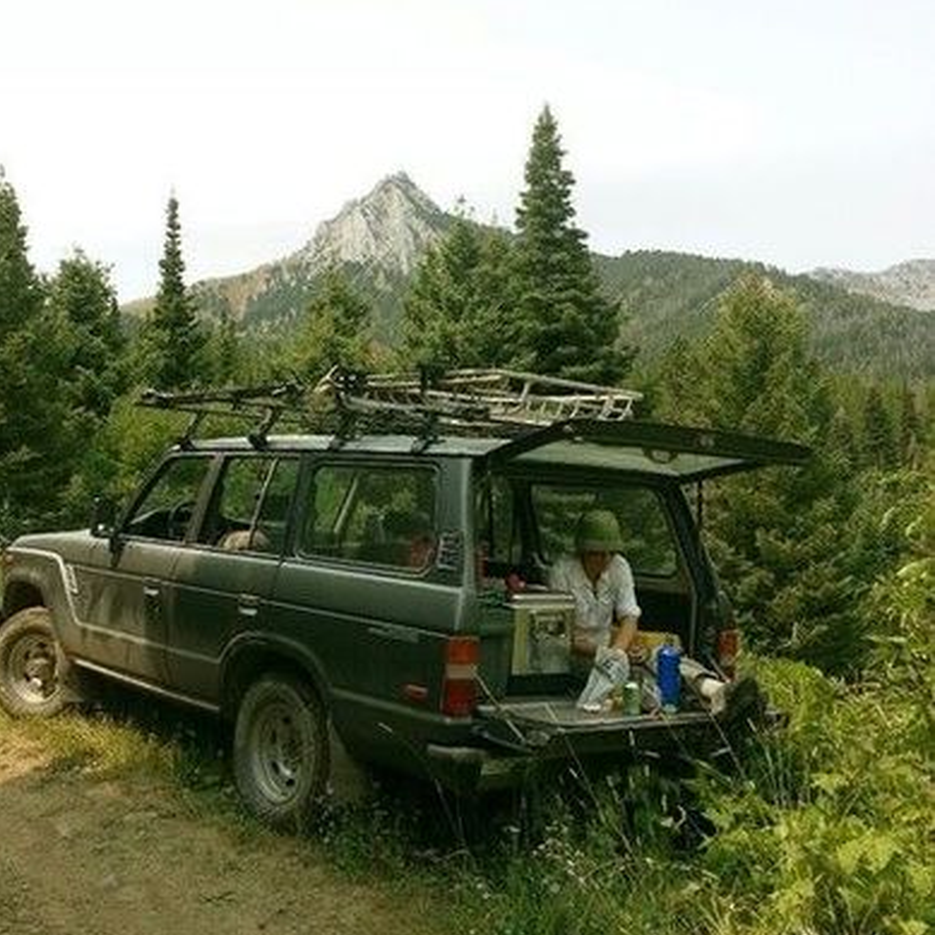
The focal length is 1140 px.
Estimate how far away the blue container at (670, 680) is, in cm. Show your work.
Edges: (667, 642), (669, 708)
Actual size ≈ 34.2 cm
Size in the image = √((669 − 667)² + (708 − 642)²) = 66 px
Depth = focal length × actual size ÷ size in the image = 1140 × 34.2 ÷ 66 = 590.7 cm
